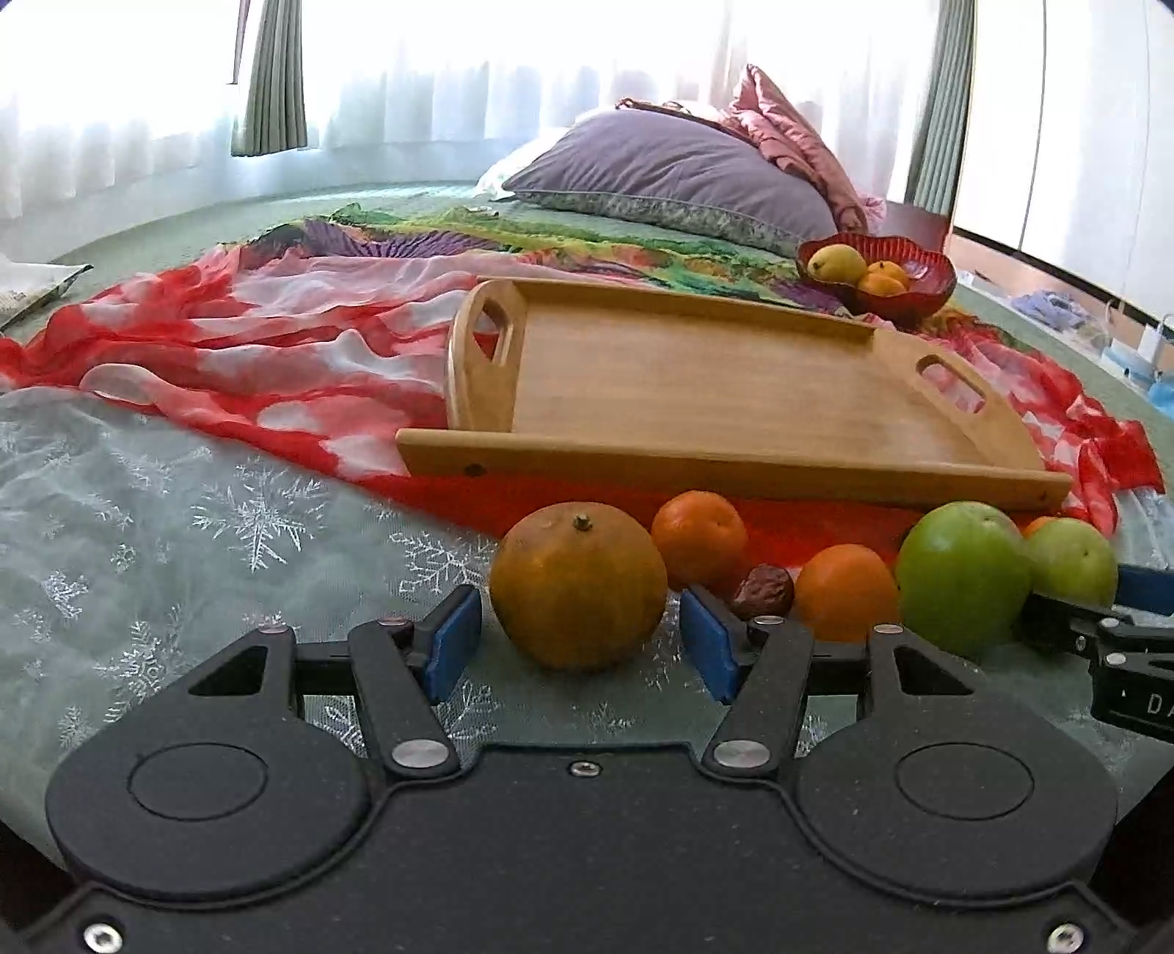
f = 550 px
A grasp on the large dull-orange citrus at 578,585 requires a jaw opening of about 48 mm.
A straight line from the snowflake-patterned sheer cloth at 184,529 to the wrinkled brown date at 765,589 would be 213 mm long.
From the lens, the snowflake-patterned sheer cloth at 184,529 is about 170 mm away.
